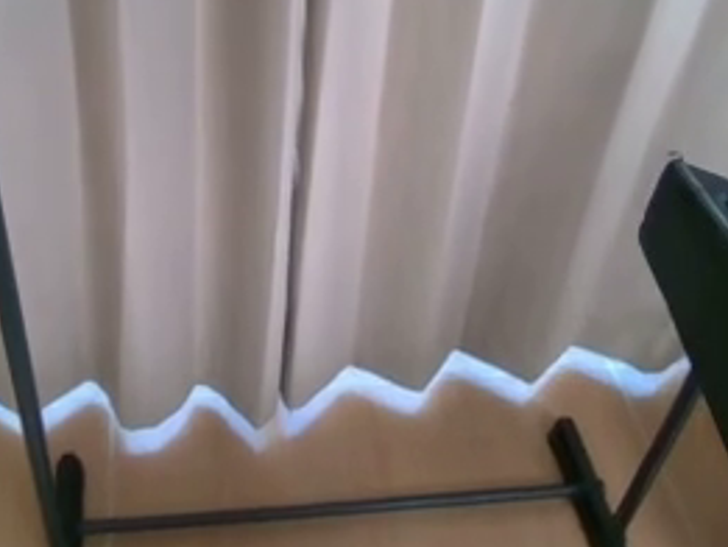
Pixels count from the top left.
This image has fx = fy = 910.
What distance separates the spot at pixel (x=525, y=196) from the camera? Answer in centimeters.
129.1 cm.
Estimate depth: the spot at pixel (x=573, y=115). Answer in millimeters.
1188 mm.
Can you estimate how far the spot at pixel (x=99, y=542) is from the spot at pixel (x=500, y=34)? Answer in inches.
34.7 in.
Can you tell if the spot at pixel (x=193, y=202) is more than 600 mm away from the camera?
Yes.
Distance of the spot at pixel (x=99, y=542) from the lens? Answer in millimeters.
1293 mm.
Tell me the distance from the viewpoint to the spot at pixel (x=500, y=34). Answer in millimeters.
1055 mm.
